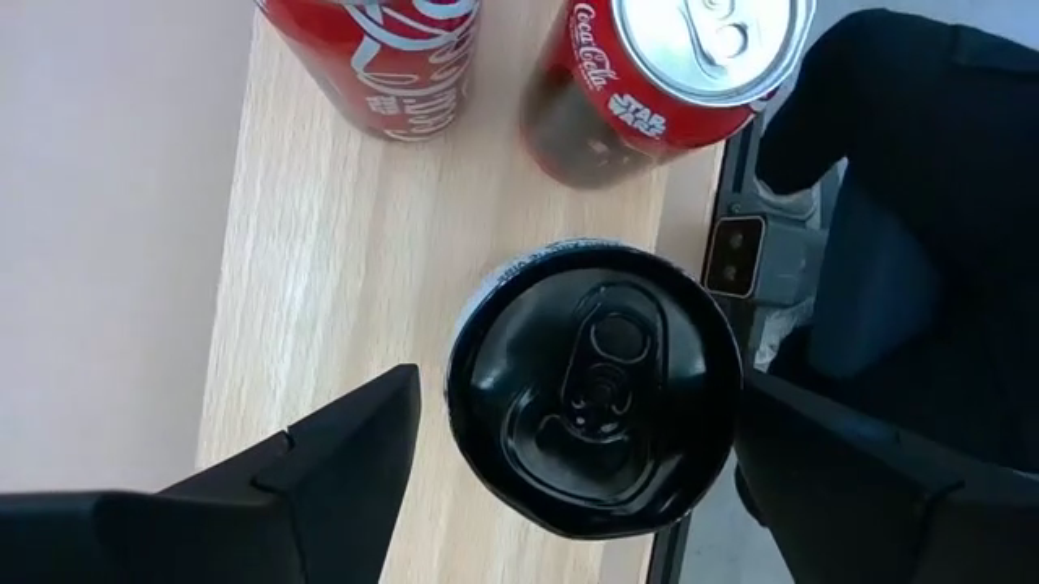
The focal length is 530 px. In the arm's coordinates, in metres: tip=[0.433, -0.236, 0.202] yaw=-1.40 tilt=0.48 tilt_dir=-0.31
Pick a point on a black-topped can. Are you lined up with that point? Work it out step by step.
Black-topped can: pixel (593, 386)
Where the gripper would land: (572, 389)
Error right in the picture ≈ -0.002 m
Error up in the picture ≈ 0.002 m
Picture right, in the arm's axes = (cos(yaw), sin(yaw)) = (cos(-1.40), sin(-1.40)) = (0.170, -0.985)
Picture up, in the arm's axes = (-sin(yaw), cos(yaw)) = (0.985, 0.170)
Move = error right · picture right + error up · picture up = -0.002 · (0.170, -0.985) + 0.002 · (0.985, 0.170) = (0.002, 0.002) m
Target = tip + move = (0.433, -0.236) + (0.002, 0.002) = (0.435, -0.234) m
Length of the move = √(0.002² + 0.002²) = 0.003 m
Lined up (within 0.02 m)? 0.003 < 0.02, so yes
